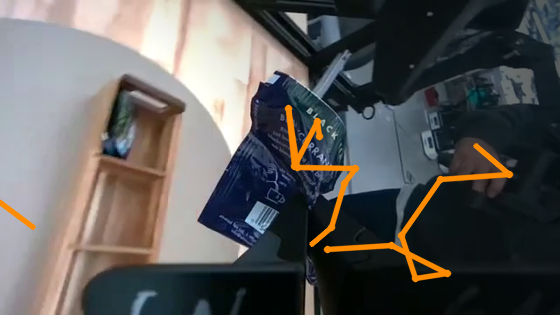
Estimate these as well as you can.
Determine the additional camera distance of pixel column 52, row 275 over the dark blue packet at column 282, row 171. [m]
Around 0.117 m

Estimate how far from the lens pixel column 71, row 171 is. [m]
Around 0.273 m

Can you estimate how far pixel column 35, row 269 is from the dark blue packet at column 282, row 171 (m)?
Around 0.261 m

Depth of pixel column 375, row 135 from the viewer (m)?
Around 3.134 m

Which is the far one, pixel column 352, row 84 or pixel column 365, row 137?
Pixel column 365, row 137

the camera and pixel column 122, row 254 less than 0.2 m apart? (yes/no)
No

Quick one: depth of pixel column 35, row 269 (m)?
Around 0.237 m

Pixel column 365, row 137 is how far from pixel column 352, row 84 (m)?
Around 2.159 m

